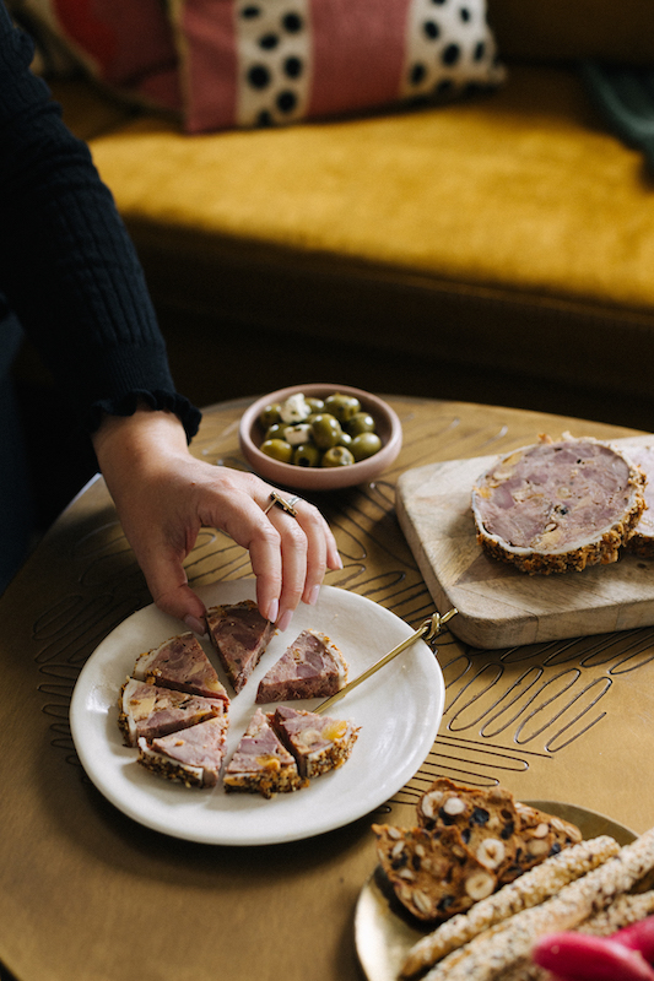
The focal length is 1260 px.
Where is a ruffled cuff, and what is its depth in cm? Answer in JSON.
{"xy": [152, 401], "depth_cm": 84.6}
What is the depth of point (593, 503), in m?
0.824
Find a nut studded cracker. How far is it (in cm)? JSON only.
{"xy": [432, 871], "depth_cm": 63.1}
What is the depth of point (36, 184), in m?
0.902
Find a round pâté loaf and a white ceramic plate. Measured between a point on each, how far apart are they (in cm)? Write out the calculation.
Round pâté loaf: pixel (558, 505), depth ~ 83.1 cm
White ceramic plate: pixel (284, 816), depth ~ 66.7 cm
Offset across the image ~ 23.9 cm
Depth offset = 83.1 - 66.7 = 16.4 cm
Distance = sqrt(offset across the image**2 + depth offset**2) = sqrt(23.9**2 + 16.4**2) = 29.0 cm
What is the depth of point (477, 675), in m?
0.761
